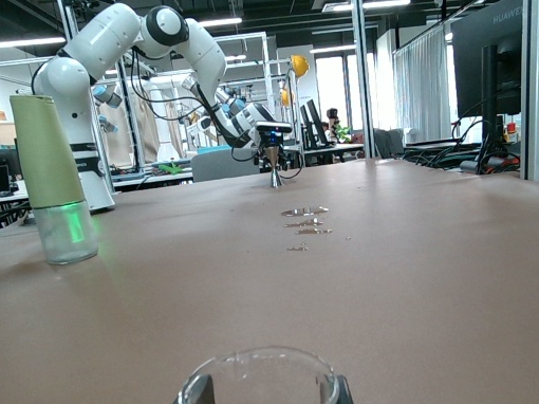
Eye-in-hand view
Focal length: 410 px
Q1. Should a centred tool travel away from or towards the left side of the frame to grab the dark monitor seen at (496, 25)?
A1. away from

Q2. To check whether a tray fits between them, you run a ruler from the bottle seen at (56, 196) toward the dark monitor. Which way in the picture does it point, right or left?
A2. right

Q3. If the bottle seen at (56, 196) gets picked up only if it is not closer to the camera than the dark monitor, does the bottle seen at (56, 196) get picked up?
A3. no

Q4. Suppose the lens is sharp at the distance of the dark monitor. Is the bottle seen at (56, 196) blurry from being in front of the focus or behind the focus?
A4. in front of the focus

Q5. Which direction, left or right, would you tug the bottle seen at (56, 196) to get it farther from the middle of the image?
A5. left

